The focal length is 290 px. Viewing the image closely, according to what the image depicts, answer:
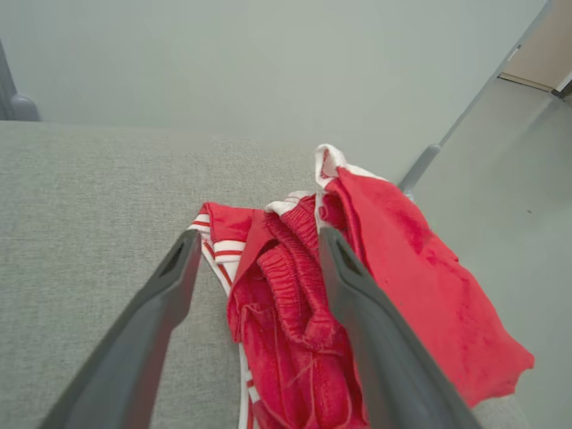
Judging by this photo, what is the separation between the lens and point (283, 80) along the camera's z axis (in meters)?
0.579

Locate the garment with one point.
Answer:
(391,269)

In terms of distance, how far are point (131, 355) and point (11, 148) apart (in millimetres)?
274

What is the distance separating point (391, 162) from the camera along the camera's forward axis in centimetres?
84.1

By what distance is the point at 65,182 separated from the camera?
214mm

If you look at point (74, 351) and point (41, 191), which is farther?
point (41, 191)

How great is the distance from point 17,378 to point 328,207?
18.1 cm

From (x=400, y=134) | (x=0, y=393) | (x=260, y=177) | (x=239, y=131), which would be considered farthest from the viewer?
(x=400, y=134)

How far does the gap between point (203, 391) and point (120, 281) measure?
0.274 ft

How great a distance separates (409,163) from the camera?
0.859 m

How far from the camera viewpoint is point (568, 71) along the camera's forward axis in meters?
3.091

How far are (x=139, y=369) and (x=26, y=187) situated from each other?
0.221m

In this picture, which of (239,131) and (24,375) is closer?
(24,375)

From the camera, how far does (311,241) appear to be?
17.5 cm

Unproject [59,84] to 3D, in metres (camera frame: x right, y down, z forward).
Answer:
(-0.395, -0.228, 0.462)

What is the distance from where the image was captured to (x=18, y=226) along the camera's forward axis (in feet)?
0.571

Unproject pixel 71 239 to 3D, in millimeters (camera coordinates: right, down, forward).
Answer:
(-145, 17, 182)

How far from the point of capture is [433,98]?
0.712 meters
